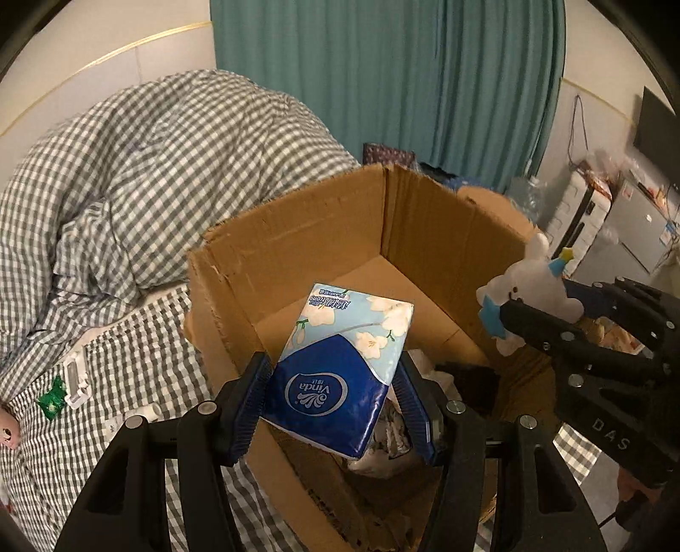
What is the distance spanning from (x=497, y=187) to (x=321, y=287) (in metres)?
2.049

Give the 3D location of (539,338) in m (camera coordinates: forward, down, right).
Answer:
(0.095, 0.023, 0.101)

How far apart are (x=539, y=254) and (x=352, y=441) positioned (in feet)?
0.448

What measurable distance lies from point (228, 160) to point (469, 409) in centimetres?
40.0

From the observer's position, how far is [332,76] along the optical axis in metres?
1.113

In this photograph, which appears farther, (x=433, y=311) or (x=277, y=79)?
(x=277, y=79)

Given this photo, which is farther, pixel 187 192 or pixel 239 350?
pixel 187 192

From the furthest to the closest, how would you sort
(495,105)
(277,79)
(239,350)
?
(495,105) > (277,79) > (239,350)

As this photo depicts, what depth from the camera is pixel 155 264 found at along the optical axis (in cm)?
30.3

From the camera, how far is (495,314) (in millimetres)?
134

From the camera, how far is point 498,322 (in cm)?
13.1

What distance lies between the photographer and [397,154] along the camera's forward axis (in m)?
1.624

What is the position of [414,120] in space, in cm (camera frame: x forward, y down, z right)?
(160.2, -128.4, 63.7)

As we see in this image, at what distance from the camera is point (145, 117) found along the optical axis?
268 mm

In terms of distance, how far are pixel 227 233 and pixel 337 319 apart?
15.9 centimetres

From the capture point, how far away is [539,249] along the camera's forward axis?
111 millimetres

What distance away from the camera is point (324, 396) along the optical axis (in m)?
0.097

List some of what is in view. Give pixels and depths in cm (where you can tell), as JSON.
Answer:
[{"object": "white clip", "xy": [75, 378]}, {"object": "checked bed sheet", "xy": [140, 381], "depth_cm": 26.9}, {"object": "blue Vinda tissue pack", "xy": [340, 364], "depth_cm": 10.3}, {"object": "green wrapper", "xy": [51, 397]}, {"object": "plush toy", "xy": [531, 293], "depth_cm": 11.1}, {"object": "heaped checked duvet", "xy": [170, 148], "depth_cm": 28.0}]
